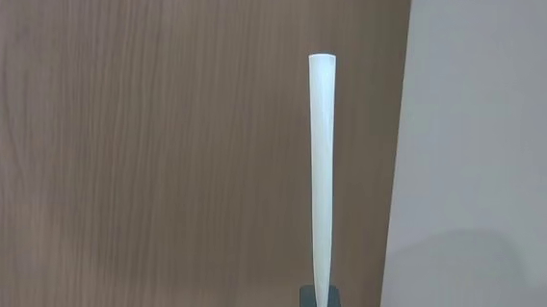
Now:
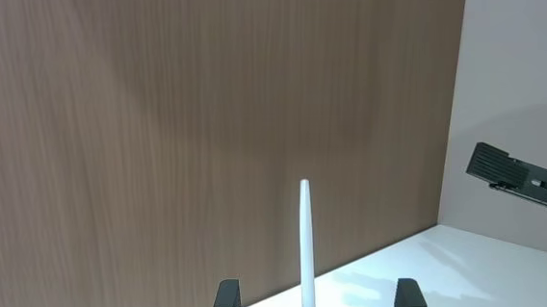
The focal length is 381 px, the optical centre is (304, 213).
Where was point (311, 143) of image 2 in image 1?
[265, 271]
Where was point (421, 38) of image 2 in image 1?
[364, 163]
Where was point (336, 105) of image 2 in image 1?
[290, 231]
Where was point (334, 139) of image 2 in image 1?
[287, 264]
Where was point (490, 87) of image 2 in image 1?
[423, 207]
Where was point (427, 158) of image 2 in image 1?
[368, 271]
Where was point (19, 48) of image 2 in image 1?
out of view
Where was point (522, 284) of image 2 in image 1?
out of view
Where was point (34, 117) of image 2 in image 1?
out of view
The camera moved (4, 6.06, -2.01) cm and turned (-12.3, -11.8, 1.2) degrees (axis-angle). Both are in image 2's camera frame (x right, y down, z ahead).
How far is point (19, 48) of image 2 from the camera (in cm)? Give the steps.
Match in image 1: out of view, so can't triangulate
Depth by eye ~ 25.8 cm
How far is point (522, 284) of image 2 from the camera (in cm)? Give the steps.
Match in image 1: out of view, so can't triangulate
Depth by eye ~ 59.5 cm
